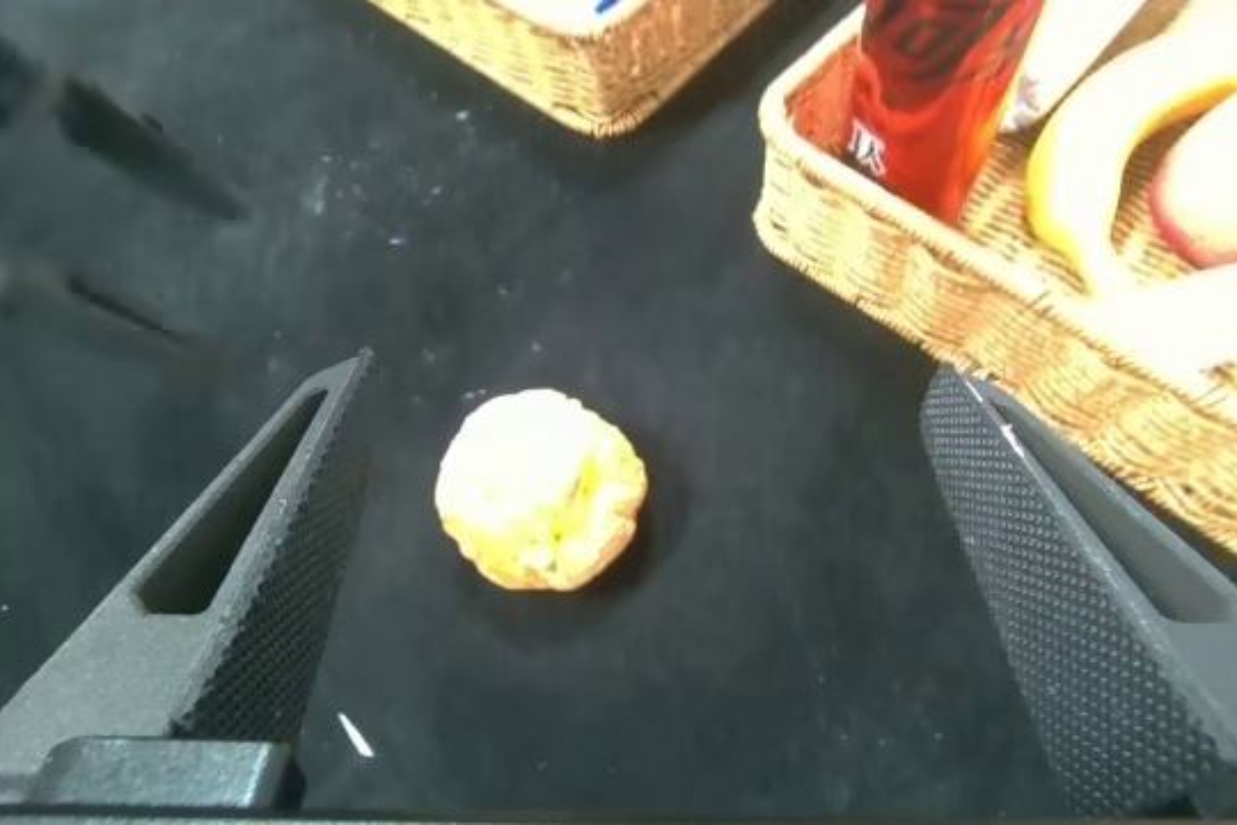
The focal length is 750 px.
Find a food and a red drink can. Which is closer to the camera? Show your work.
Food: at (544, 480), depth ≈ 26.9 cm
Red drink can: at (940, 56), depth ≈ 23.7 cm
Depths: 23.7 < 26.9
Answer: red drink can
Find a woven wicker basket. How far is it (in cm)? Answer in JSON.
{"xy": [1215, 438], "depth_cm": 23.2}
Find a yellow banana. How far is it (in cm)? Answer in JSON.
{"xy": [1176, 76], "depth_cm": 31.0}
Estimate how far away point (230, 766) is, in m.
0.06
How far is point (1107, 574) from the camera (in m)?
0.08
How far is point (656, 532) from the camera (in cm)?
29.9
